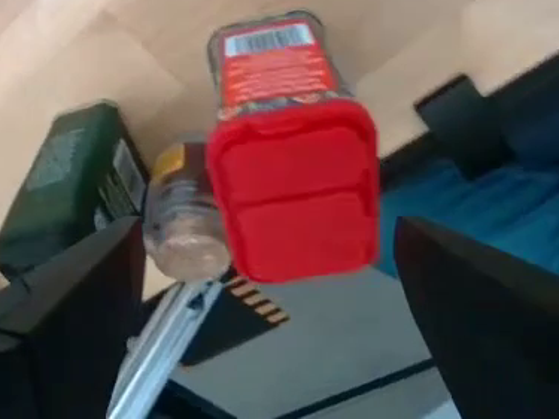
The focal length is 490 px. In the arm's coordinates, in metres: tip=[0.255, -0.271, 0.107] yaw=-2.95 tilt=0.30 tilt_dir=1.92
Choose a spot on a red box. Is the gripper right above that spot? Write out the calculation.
Red box: pixel (292, 173)
Going straight down, the gripper lands at: (248, 157)
Error right in the image ≈ 0.012 m
Error up in the image ≈ -0.005 m
Image right, in the arm's axes = (cos(yaw), sin(yaw)) = (cos(-2.95), sin(-2.95)) = (-0.982, -0.190)
Image up, in the arm's axes = (-sin(yaw), cos(yaw)) = (0.190, -0.982)
Move = error right × image right + error up × image up = 0.012 × (-0.982, -0.190) + (-0.005) × (0.190, -0.982) = (-0.013, 0.003) m
Goal = tip + move = (0.255, -0.271) + (-0.013, 0.003) = (0.242, -0.268) m
Length of the move = √((-0.013)² + 0.003²) = 0.013 m
Lined up (within 0.02 m)? 0.013 < 0.02, so yes
